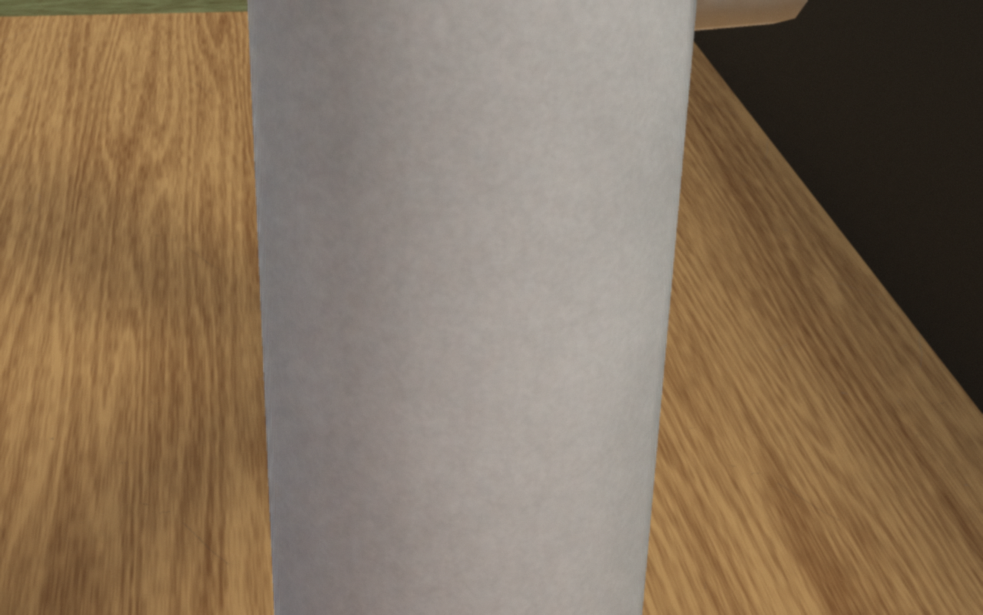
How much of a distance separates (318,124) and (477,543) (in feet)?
0.17

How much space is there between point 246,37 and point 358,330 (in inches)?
39.78

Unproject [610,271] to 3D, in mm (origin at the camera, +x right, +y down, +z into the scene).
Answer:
(13, -4, 177)

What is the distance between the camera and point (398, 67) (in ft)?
0.53

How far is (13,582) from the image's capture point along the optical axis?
2.033 ft

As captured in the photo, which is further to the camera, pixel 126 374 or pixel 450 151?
pixel 126 374

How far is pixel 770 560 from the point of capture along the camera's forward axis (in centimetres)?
64.6

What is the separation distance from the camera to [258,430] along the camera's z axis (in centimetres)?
71.6

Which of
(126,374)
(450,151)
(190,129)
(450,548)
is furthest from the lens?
(190,129)

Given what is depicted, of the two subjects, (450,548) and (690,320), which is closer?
(450,548)

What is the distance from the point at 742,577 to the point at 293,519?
0.46 meters

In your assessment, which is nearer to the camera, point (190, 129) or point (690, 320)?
point (690, 320)

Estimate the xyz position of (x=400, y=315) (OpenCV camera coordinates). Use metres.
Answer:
(-0.010, 0.001, 0.175)

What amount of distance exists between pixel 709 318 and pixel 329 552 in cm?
63.6

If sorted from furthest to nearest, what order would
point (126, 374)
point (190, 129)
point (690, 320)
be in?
point (190, 129), point (690, 320), point (126, 374)

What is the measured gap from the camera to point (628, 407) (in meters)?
0.19

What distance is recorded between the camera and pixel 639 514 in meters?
0.20

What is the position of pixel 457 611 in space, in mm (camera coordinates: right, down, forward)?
(-4, 36, 193)

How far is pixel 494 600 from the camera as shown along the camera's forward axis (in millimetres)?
192

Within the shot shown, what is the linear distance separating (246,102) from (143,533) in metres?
0.46

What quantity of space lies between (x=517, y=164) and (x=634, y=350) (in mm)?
32

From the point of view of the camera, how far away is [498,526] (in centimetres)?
18.7

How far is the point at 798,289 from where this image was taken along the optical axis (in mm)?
848
